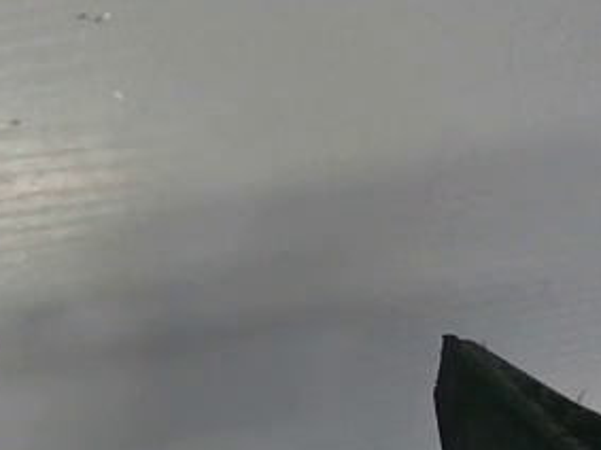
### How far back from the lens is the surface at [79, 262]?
about 8.7 inches

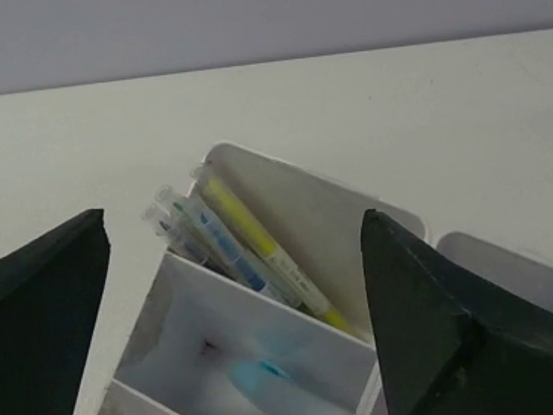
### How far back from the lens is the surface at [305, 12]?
about 16.2 inches

